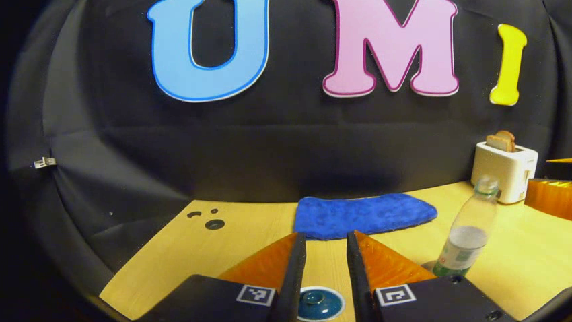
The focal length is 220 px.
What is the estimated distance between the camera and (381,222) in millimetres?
435

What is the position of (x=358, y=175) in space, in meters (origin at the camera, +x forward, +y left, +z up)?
(0.525, -0.184, -0.046)

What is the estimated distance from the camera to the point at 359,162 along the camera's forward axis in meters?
0.50

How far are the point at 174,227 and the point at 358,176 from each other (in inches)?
21.11

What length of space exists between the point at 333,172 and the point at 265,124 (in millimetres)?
215

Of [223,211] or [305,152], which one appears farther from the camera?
[223,211]

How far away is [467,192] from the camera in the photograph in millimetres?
472

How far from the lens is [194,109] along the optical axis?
450 mm

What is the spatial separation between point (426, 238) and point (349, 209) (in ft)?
0.72

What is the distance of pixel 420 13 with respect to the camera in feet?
0.93

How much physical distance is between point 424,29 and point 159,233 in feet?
2.86

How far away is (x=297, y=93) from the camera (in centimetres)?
42.2

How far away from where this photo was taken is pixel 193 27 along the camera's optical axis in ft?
1.15

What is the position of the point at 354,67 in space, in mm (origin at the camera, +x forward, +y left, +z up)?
(378, -135, 216)

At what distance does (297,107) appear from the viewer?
43.8 centimetres

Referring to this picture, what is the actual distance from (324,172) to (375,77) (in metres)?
0.29

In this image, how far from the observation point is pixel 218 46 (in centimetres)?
37.2

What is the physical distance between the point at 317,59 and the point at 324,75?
0.04 m

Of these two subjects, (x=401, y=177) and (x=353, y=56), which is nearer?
(x=353, y=56)

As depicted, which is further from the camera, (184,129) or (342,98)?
(184,129)

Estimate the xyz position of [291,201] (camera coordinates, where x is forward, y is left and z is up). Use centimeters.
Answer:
(60.5, -1.2, -13.1)
